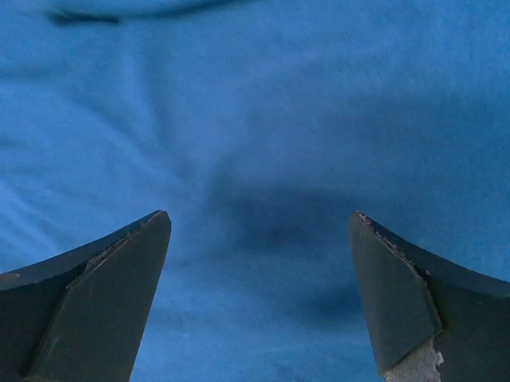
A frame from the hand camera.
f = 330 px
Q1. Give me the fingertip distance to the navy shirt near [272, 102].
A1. Roughly 2.4 inches

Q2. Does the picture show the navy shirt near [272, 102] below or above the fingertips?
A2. Above

